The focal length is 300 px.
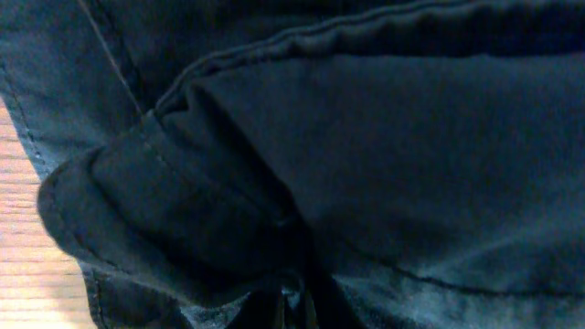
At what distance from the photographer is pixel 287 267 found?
0.09 m

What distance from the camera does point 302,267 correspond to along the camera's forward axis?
8.5cm
